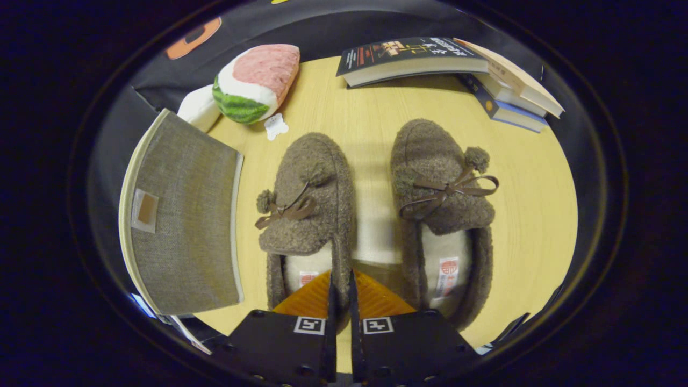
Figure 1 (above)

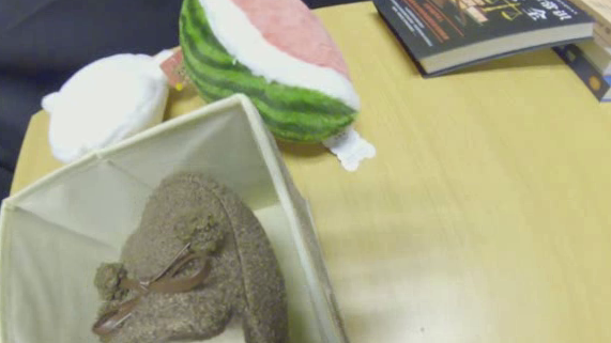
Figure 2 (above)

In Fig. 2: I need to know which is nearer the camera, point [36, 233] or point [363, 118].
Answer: point [36, 233]
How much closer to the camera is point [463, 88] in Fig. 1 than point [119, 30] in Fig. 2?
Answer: 308 mm
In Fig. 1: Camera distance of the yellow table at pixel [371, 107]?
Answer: 232 mm
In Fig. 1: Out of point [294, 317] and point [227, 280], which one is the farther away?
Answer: point [227, 280]
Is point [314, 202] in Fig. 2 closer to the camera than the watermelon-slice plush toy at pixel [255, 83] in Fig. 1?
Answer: no
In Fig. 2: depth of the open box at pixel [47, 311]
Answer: 174 mm
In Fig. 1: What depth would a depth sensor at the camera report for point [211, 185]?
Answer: 170 mm
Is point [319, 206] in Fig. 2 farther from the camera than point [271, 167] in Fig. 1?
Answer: yes
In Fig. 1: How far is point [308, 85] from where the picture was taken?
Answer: 286 mm
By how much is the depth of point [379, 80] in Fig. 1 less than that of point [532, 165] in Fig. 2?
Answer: 78 mm
